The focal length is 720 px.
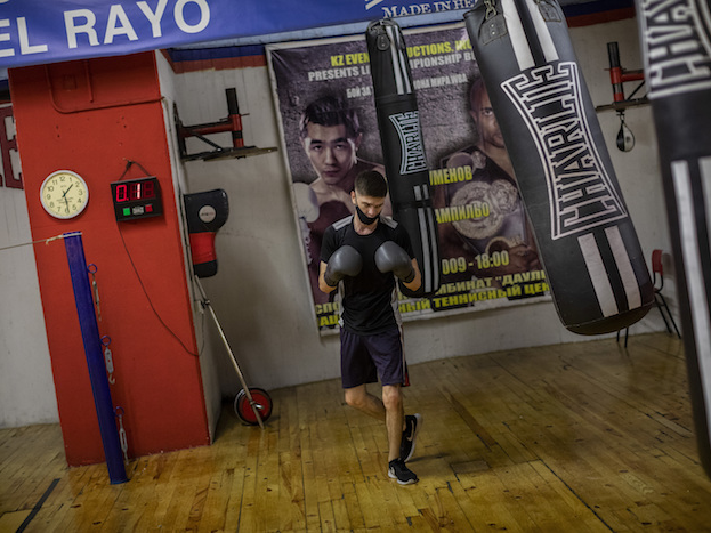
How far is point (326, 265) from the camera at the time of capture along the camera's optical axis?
144 inches

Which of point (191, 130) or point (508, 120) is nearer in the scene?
point (508, 120)

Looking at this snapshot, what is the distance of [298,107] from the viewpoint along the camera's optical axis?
19.5 ft

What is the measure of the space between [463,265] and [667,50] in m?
4.53

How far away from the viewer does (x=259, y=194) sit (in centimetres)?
606

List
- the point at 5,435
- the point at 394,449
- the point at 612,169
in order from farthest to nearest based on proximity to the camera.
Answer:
the point at 5,435, the point at 394,449, the point at 612,169

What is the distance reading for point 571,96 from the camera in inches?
118

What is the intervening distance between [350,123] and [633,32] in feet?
8.59

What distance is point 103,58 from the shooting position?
4.48 m

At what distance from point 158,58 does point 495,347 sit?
365 centimetres

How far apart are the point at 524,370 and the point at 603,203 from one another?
2891 millimetres

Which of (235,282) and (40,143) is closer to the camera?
(40,143)

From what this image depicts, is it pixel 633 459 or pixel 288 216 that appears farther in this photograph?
pixel 288 216

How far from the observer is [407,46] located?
5.99 metres

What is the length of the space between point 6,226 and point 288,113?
2.36 meters

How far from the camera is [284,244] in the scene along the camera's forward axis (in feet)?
20.0

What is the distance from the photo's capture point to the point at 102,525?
11.4 feet

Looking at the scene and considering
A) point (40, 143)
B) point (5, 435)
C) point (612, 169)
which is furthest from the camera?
point (5, 435)

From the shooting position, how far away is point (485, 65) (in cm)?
317

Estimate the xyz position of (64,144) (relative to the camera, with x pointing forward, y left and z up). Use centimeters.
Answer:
(451, 181, 76)

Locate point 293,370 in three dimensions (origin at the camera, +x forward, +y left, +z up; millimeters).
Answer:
(6152, 524, -884)

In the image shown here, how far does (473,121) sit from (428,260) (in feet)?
7.94

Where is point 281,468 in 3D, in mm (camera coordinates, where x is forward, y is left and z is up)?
(4064, 417, -1136)
